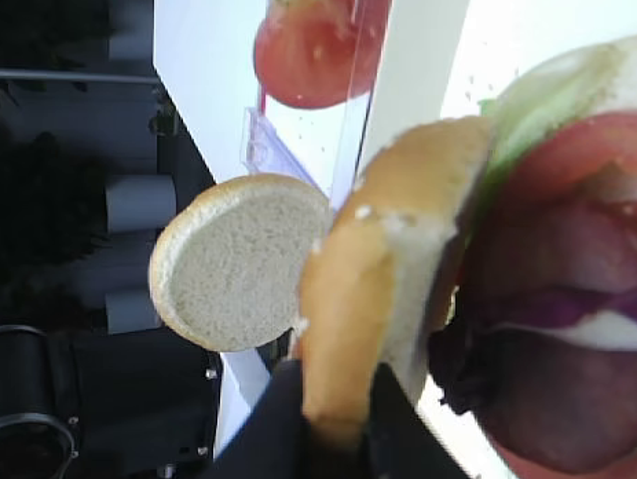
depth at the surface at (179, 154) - 375.7 centimeters.
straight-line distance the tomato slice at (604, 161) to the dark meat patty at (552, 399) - 5.0 centimeters.
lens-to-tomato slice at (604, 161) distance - 13.6 centimeters.
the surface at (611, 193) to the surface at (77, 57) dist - 326.3 centimeters.
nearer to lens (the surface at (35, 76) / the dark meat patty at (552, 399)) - The dark meat patty at (552, 399).
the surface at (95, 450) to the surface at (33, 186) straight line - 339.8 centimeters.
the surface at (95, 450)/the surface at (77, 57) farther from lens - The surface at (77, 57).
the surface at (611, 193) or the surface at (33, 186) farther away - The surface at (33, 186).
